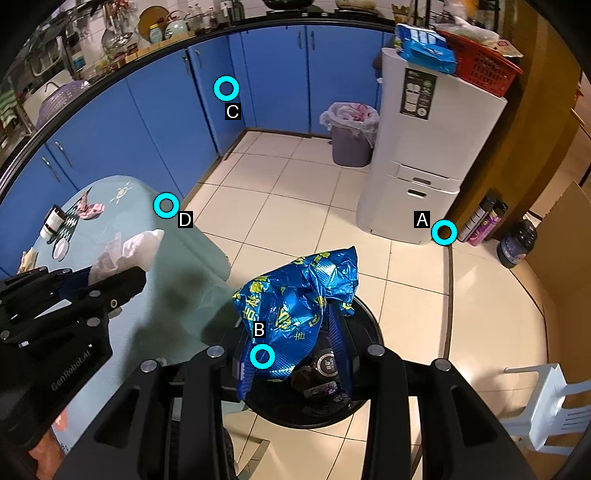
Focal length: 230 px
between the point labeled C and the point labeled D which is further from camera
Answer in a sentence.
That would be the point labeled C.

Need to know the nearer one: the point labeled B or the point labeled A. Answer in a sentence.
The point labeled B is closer.

